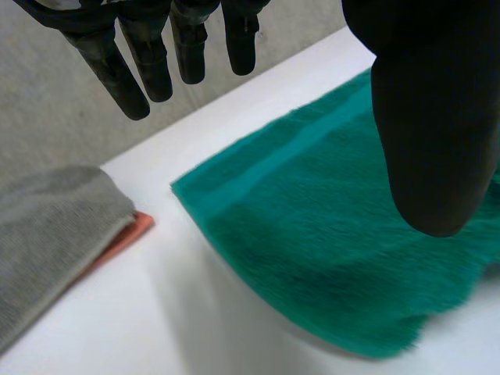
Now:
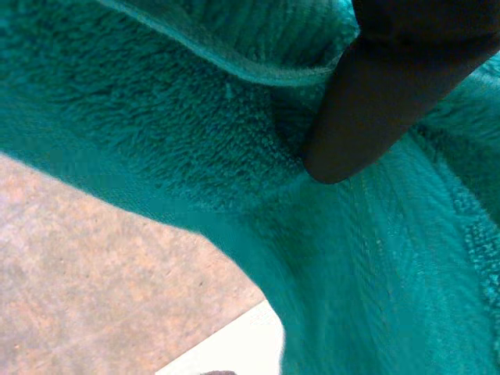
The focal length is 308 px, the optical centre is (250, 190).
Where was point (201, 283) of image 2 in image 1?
[80, 113]
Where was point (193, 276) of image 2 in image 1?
[70, 104]
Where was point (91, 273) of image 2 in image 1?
out of view
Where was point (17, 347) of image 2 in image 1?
out of view
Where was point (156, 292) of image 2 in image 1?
[28, 119]
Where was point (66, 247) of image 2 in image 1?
out of view
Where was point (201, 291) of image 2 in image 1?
[82, 121]
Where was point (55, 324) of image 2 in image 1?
out of view
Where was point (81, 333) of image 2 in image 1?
out of view
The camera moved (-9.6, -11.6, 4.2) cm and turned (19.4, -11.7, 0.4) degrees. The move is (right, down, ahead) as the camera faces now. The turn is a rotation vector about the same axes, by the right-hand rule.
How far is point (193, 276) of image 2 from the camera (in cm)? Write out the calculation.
Same point in image 1: (70, 104)
Lens distortion: small
Without the rotation = (70, 104) rotated by (-19.4, 11.7, -0.4) degrees = (151, 214)
Shift in y = 214 − 276 = -62 px
Pixels from centre = 214 − 190 = 24 px
Depth = (focal length × move down − pixels from centre × move ahead) ÷ shift = (308 × (-11.6) − 24 × 4.2) ÷ (-62) = (-3572.8 − 100.8) ÷ (-62) = -3673.6 ÷ (-62) = 59.3 cm
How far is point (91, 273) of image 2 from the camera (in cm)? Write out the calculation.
Same point in image 1: out of view, so can't triangulate
Estimated depth ≈ 52.8 cm
